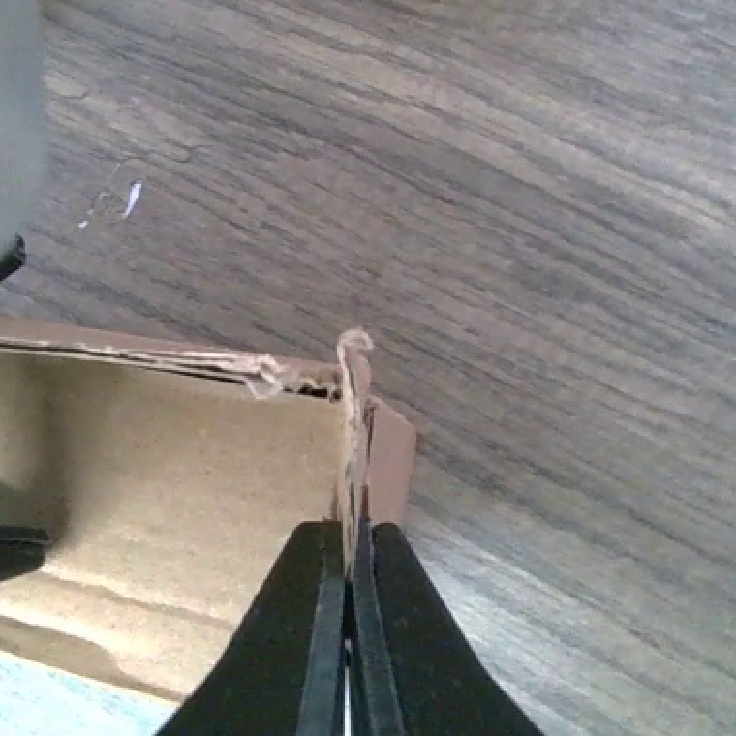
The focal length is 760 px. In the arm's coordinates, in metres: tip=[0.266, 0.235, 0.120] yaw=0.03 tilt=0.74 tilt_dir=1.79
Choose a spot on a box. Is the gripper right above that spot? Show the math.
Box: at (171, 460)
Going straight down, the gripper lands at: (345, 567)
Offset right in the image: about -0.033 m
Offset up in the image: about 0.015 m
Image right, in the arm's axes = (cos(yaw), sin(yaw)) = (cos(0.03), sin(0.03)) = (1.000, 0.030)
Image up, in the arm's axes = (-sin(yaw), cos(yaw)) = (-0.030, 1.000)
Move = offset right * image right + offset up * image up = -0.033 * (1.000, 0.030) + 0.015 * (-0.030, 1.000) = (-0.033, 0.014) m
Target = tip + move = (0.266, 0.235) + (-0.033, 0.014) = (0.233, 0.249) m
Distance to move = sqrt((-0.033)^2 + 0.014^2) = 0.036 m
Lined up (within 0.02 m)? 0.036 >= 0.02, so no
